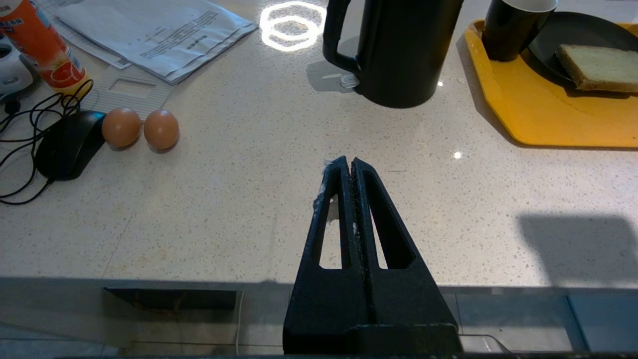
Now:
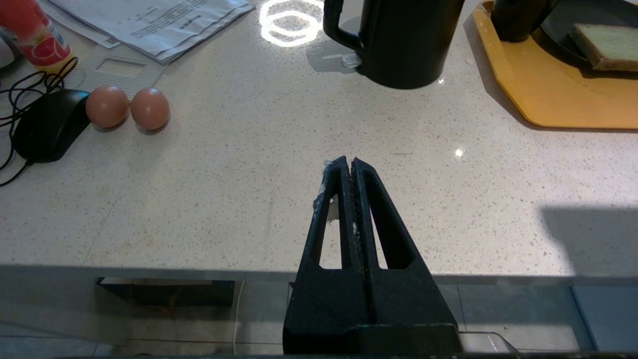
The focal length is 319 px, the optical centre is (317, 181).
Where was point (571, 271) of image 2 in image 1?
[550, 283]
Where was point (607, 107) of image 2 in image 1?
[589, 126]
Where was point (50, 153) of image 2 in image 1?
[69, 173]
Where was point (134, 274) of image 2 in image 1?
[149, 286]
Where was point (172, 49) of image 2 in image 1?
[180, 70]
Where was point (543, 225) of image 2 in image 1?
[526, 239]
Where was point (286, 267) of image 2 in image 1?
[289, 278]
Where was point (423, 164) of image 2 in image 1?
[416, 181]
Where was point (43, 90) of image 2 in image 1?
[60, 111]
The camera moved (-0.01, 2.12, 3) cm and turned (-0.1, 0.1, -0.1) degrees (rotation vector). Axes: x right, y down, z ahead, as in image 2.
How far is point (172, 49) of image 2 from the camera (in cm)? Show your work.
In image 1: (180, 70)
Lens distortion: small
With the camera's turn undone = (180, 70) rotated by (0.1, -0.1, 0.1) degrees = (179, 69)
Disparity in y = 69 - 49 = 20 px
Pixels from centre = 69 - 181 = -112 px
Depth = (focal length * move down - pixels from centre * move ahead) / disparity = (319 * 2.12 - (-112) * 3) / 20 = (676.28 - (-336)) / 20 = 1012.28 / 20 = 50.6 cm
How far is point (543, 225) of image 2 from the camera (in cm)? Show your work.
In image 1: (526, 239)
Lens distortion: small
With the camera's turn undone = (526, 239) rotated by (0.1, -0.1, 0.1) degrees = (525, 239)
Disparity in x = 525 - 543 = -18 px
Pixels from centre = 525 - 317 = 208 px
Depth = (focal length * move right - pixels from centre * move ahead) / disparity = (319 * (-0.01) - 208 * 3) / (-18) = (-3.19 - 624) / (-18) = -627.19 / (-18) = 34.8 cm
